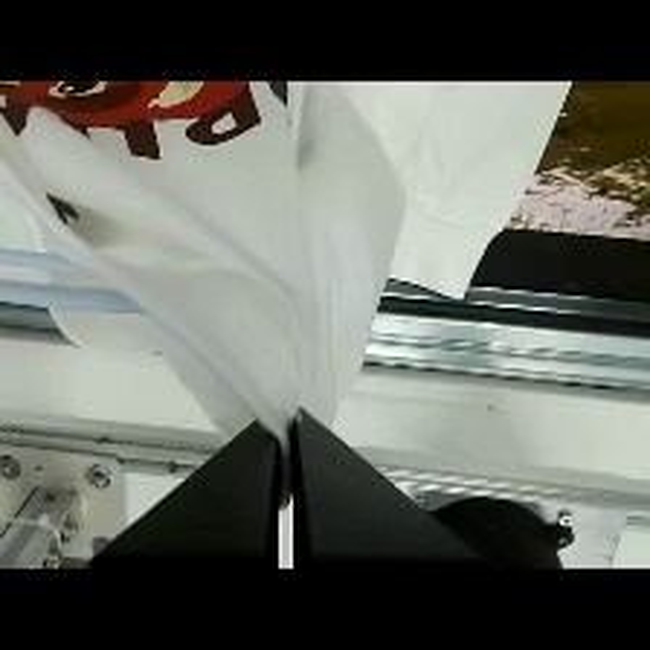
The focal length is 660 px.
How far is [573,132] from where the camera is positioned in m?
0.39

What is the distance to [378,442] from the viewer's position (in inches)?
18.97

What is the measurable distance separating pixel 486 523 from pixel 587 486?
82 mm

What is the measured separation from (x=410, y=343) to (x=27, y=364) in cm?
27.7

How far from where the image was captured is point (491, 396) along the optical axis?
458 millimetres

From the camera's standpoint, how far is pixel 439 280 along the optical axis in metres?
0.43

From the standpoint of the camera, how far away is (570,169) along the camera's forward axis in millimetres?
395

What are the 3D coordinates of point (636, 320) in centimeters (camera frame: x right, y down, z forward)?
(22.9, -2.5, 42.9)

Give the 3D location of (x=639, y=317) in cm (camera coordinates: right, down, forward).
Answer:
(23.0, -2.7, 42.8)

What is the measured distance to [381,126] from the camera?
0.39 metres

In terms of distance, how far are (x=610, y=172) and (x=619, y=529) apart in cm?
25.0

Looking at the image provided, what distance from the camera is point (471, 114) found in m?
0.39

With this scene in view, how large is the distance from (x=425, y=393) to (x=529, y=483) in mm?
102

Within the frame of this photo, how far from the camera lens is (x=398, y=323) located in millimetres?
450

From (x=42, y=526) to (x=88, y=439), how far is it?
0.07 meters

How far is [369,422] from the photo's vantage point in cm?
47.7

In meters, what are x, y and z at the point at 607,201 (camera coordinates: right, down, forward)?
(0.196, -0.095, 0.400)

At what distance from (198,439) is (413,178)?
24.0 centimetres
